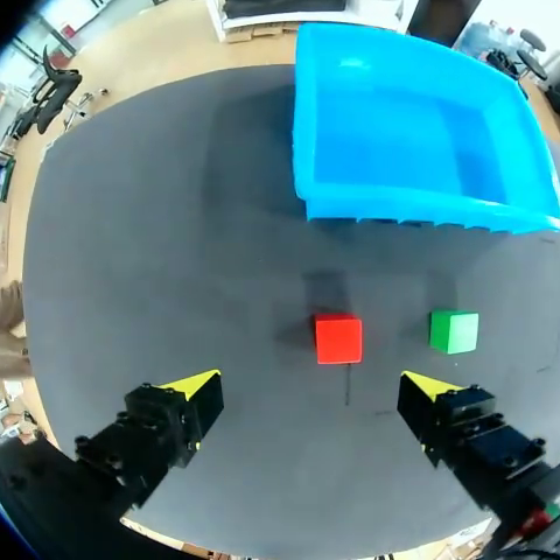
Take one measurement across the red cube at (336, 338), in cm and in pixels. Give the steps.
Real size ≈ 3.2 cm
Edge pixels: (314, 338), (363, 338)
Apparent size = 363 − 314 = 49 px
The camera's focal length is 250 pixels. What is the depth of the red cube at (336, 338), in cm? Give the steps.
Depth = focal length × real size ÷ apparent size = 250 × 3.2 ÷ 49 = 16.3 cm
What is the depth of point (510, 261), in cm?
18.6
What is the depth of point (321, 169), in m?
0.18
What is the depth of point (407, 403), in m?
0.09
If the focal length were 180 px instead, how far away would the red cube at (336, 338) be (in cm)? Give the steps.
Depth = focal length × real size ÷ apparent size = 180 × 3.2 ÷ 49 = 11.8 cm
